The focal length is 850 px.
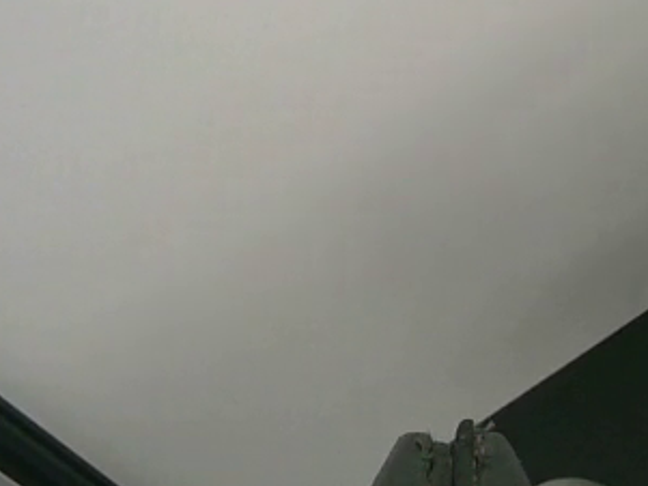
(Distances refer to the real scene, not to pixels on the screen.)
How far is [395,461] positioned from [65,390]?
63.5 centimetres

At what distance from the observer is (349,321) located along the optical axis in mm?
696

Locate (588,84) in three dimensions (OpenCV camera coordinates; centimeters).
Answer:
(20.3, -12.1, 62.2)

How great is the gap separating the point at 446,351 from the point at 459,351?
12 millimetres

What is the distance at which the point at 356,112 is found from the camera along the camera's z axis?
1.981 feet

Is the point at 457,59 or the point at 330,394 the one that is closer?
the point at 457,59

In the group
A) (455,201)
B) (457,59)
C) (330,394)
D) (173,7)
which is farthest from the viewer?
(330,394)

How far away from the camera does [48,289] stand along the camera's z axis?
2.084 ft

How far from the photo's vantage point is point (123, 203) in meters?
0.611

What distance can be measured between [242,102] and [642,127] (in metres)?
0.317

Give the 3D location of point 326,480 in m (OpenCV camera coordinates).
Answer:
(0.005, 0.212, 0.781)

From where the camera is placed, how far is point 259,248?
0.647 m

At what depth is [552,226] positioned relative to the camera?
2.242 ft

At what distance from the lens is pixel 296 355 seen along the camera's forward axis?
0.704m

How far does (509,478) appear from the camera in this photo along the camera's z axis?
0.079 m

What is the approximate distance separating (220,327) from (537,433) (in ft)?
0.937

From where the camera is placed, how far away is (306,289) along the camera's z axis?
0.673 metres

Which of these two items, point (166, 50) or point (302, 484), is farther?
point (302, 484)

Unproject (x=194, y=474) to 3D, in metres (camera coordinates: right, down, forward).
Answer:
(-0.105, 0.193, 0.748)

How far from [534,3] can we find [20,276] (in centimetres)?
41.0

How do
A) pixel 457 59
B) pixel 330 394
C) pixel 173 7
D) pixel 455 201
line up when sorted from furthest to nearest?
pixel 330 394
pixel 455 201
pixel 457 59
pixel 173 7

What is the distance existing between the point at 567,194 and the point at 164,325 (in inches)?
13.03

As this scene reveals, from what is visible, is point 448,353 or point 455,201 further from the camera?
point 448,353
